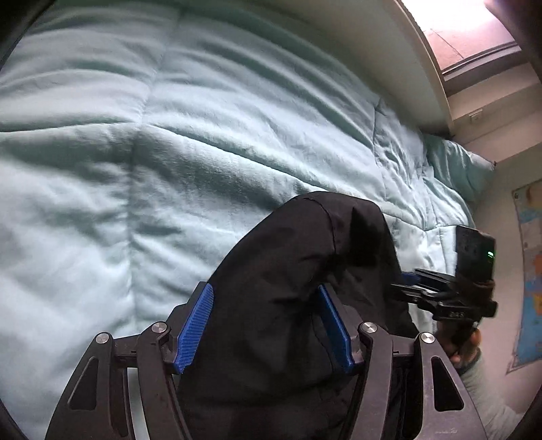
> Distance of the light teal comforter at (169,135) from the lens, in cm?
11.4 centimetres
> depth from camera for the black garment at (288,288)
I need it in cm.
12.1 centimetres
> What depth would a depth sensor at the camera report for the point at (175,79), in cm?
11.5 centimetres
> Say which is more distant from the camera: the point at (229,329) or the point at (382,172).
The point at (382,172)
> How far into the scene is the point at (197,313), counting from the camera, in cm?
8.7 centimetres
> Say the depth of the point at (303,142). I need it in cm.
18.6 centimetres
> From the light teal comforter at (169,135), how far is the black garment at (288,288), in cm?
12.2 centimetres
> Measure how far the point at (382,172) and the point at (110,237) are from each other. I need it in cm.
36.2 centimetres
